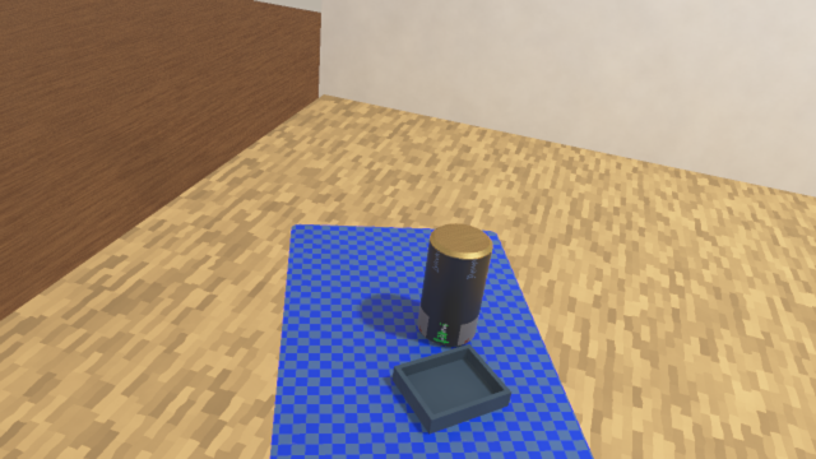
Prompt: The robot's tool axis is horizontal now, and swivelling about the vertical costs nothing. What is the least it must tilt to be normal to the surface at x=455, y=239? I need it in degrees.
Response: about 90 deg

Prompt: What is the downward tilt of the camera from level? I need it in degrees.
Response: about 30 deg

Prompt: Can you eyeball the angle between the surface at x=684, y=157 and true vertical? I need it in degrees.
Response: about 0 deg

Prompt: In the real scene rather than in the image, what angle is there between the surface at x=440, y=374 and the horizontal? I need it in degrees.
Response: about 1 deg

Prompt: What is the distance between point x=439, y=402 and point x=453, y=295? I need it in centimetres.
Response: about 11 centimetres

